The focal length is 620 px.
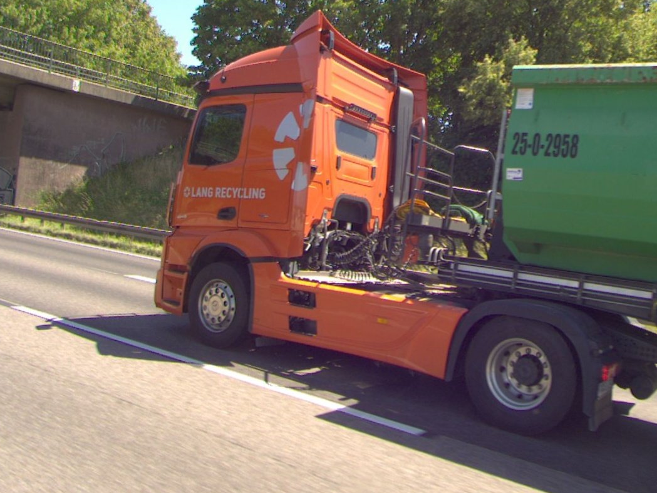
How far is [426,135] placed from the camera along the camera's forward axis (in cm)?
773

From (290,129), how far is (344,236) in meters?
1.35

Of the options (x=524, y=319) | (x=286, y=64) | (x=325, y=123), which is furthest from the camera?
(x=286, y=64)

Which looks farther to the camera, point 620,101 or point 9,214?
point 9,214

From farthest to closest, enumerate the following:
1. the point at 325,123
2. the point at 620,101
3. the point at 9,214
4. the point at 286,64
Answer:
the point at 9,214
the point at 286,64
the point at 325,123
the point at 620,101

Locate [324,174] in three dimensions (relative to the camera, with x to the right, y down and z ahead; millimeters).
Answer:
(-29, -751, 6747)

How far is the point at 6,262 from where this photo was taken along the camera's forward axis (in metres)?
14.0

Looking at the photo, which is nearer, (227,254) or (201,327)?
(227,254)

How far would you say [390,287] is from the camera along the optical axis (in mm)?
6929

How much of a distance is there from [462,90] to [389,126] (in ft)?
6.31

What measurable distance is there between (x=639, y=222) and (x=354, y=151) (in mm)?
2942

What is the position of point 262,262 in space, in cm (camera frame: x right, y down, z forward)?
(-74, 18, 736)

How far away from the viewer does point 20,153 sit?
29139mm

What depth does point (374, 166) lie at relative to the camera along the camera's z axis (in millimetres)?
6719

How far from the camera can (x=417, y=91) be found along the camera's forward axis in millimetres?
7534

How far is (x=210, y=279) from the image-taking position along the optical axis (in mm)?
7598

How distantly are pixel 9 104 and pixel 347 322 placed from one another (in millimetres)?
28392

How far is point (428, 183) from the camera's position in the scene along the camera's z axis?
25.5ft

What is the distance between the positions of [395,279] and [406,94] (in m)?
2.15

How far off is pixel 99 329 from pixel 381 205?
147 inches

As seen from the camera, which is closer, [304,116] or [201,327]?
[304,116]

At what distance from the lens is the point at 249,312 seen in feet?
23.3

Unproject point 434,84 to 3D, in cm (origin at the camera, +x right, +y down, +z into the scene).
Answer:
(139, -203, 793)
